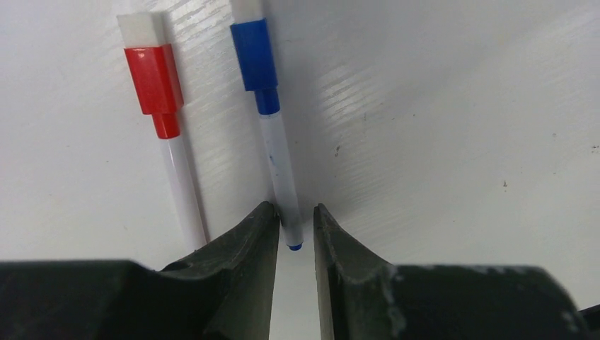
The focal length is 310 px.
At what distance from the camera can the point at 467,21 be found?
116mm

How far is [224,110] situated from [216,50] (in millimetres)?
23

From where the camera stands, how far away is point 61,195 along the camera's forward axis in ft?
0.46

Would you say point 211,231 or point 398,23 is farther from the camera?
point 211,231

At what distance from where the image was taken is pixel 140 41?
104 millimetres

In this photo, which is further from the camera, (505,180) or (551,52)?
(505,180)

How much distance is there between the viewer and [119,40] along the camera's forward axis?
110 millimetres

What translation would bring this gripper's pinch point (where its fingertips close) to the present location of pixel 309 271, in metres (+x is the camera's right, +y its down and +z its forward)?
(0.008, 0.039, 0.025)

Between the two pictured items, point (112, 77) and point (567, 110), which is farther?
point (567, 110)

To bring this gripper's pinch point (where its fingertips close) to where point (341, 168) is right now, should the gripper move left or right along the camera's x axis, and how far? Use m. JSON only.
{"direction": "right", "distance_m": 0.022}

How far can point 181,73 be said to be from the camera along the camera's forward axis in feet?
0.38

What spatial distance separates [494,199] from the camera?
0.520ft

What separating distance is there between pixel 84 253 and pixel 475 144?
200 mm

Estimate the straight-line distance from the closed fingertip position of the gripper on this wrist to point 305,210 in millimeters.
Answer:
6

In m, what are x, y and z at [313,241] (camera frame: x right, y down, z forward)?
(0.005, 0.036, 0.163)

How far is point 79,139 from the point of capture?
127 millimetres

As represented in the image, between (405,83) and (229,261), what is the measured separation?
0.10 meters

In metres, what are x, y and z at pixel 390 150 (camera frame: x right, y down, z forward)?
(0.039, -0.011, 0.140)

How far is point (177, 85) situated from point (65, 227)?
9.5 centimetres

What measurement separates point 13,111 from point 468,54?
181 millimetres

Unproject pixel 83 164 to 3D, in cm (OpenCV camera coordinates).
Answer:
(-9.6, -0.4, 13.2)

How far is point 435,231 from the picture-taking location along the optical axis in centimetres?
16.6

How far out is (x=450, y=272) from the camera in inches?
1.32

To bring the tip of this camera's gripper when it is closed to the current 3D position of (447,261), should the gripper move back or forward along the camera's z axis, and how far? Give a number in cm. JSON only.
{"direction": "forward", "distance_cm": 2.9}

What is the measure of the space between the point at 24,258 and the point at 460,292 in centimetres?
20.2
